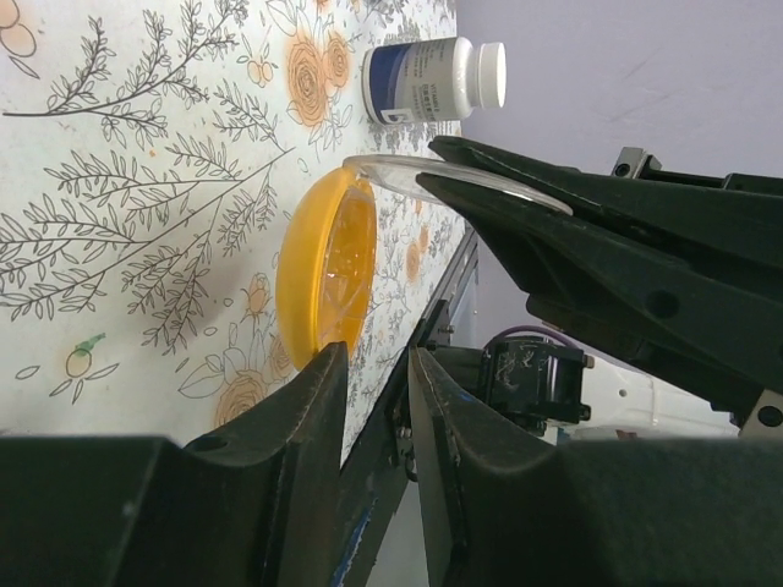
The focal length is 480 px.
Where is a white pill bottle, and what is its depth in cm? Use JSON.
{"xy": [428, 80], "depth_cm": 29.8}
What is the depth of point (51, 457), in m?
0.033
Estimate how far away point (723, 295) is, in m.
0.131
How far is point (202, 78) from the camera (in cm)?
18.0
